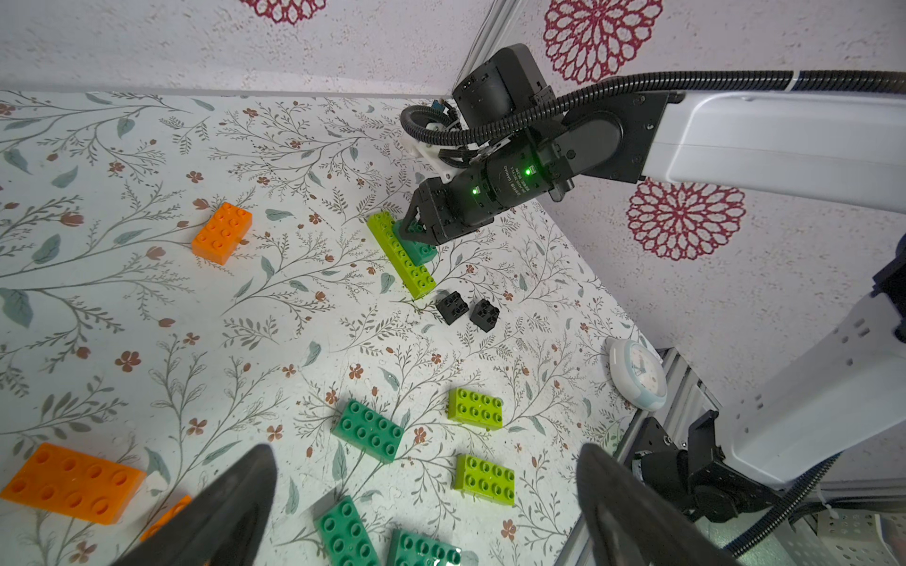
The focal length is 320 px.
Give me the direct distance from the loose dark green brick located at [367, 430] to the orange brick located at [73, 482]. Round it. 20 centimeters.
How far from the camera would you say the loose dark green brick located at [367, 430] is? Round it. 31 centimeters.
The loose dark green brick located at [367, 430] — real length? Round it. 6 centimeters.
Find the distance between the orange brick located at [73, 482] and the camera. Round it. 21 centimeters.
